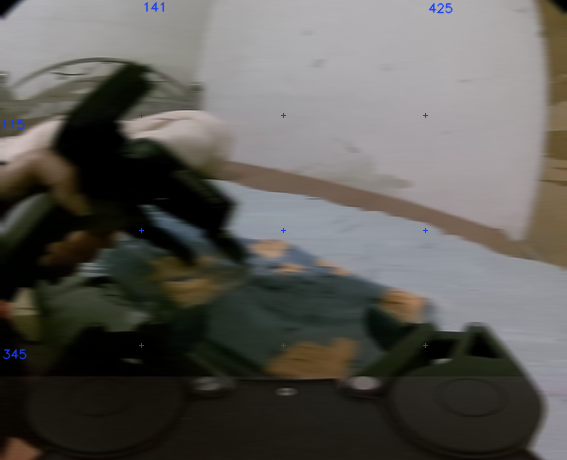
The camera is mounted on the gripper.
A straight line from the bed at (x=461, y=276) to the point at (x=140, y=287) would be 44 centimeters long.
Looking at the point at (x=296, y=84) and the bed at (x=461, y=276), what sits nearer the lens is the bed at (x=461, y=276).
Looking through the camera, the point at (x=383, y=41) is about 109 centimeters away.
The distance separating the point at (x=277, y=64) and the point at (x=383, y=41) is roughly 68 centimeters.
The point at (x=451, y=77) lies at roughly 99 centimeters from the camera.
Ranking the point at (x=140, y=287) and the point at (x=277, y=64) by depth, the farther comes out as the point at (x=277, y=64).
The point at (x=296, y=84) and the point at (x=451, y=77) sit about 91 centimeters from each other.
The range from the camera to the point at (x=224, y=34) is 149 centimeters.
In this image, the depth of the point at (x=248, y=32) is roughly 141 centimeters.
